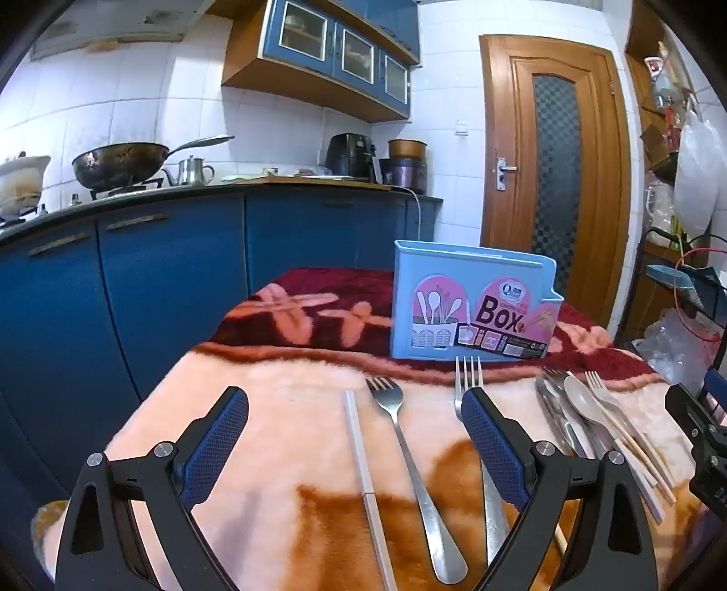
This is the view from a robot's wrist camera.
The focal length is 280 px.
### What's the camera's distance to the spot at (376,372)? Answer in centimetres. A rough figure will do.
The depth of the spot at (376,372) is 24 centimetres.

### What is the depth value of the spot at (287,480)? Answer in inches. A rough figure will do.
The range from the camera to the spot at (287,480) is 5 inches.

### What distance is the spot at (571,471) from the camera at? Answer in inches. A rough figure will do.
The spot at (571,471) appears at a camera distance of 2 inches.

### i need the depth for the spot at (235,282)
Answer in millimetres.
In camera coordinates, the spot at (235,282) has a depth of 689 millimetres.

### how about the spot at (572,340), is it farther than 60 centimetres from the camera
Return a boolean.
False

